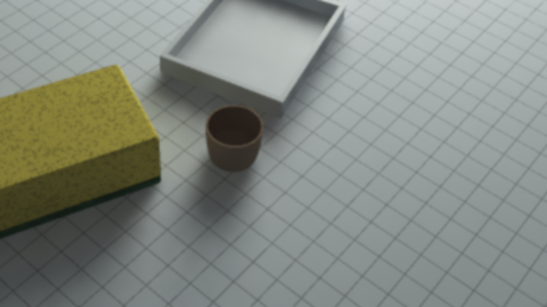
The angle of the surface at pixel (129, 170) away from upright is 0°.
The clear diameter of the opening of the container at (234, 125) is 3 centimetres.
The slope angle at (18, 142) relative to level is 0°.
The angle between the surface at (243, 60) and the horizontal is 0°.
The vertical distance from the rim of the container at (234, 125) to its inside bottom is 2 centimetres.
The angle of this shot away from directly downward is 41°.
